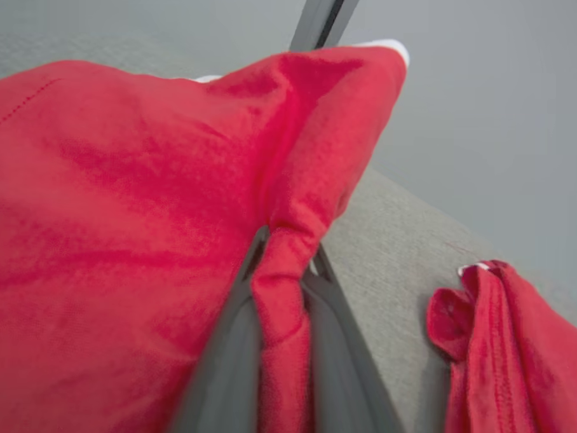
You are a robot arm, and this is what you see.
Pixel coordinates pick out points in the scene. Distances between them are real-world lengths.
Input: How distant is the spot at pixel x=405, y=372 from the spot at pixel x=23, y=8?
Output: ~0.330 metres
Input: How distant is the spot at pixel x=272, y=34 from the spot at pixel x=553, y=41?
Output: ~0.354 metres
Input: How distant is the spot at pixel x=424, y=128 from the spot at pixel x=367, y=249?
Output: ~0.352 metres
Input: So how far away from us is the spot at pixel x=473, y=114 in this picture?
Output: ~0.432 metres
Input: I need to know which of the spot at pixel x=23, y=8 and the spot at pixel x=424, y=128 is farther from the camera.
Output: the spot at pixel x=424, y=128
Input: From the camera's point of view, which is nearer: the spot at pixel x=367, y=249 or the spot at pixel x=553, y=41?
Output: the spot at pixel x=367, y=249
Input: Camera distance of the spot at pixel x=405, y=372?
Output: ~0.157 metres
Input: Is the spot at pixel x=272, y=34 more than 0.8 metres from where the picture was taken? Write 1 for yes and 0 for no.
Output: 0
